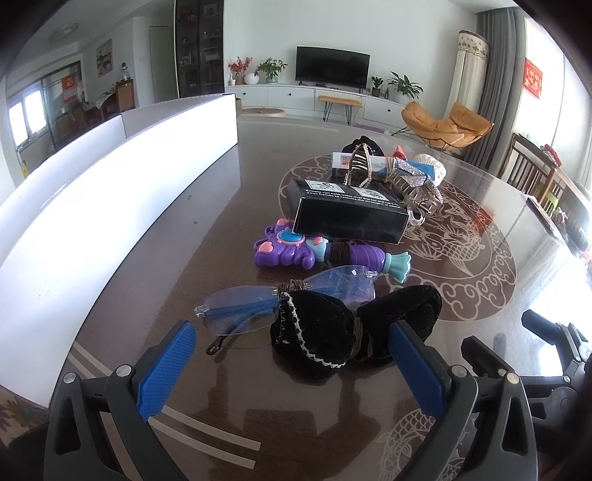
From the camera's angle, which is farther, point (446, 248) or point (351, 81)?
point (351, 81)

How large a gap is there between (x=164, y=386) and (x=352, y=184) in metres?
0.296

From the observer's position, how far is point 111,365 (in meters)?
0.139

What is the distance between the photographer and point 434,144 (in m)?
1.489

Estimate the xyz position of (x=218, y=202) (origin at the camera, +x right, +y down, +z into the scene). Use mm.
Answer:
(-97, -74, 292)

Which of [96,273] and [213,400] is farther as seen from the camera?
[96,273]

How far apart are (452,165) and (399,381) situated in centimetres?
60.9

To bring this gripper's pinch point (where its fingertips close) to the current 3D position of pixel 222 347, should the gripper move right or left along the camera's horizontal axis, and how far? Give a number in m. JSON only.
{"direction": "left", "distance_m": 0.054}

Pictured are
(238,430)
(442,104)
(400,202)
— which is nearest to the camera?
(238,430)

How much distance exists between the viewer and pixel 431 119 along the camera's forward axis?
1629 mm

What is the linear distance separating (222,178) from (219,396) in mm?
304

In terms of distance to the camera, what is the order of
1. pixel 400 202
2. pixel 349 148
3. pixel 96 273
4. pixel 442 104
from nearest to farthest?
pixel 96 273, pixel 400 202, pixel 349 148, pixel 442 104

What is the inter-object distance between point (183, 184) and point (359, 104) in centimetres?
258.8

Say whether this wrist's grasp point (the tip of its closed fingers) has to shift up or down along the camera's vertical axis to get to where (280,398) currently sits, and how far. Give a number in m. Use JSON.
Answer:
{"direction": "down", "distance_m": 0.067}

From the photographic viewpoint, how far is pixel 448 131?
131.8 cm

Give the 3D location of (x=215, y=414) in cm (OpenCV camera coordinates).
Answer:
(-5.4, 11.4, 12.8)

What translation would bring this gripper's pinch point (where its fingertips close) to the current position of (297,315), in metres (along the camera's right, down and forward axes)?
(0.004, 0.001, 0.004)

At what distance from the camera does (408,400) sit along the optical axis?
0.136 m

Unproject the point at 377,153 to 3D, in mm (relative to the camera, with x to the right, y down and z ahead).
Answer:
(157, -185, 359)

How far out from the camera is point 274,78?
7.576ft

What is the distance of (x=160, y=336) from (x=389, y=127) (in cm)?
302.7

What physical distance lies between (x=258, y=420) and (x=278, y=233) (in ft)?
0.527

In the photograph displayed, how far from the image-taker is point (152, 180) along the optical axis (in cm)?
22.6

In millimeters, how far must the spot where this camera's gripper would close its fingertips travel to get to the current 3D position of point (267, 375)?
60

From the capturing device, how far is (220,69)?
2.251m

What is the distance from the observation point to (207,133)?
0.309 m

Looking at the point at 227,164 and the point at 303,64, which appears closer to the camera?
the point at 227,164
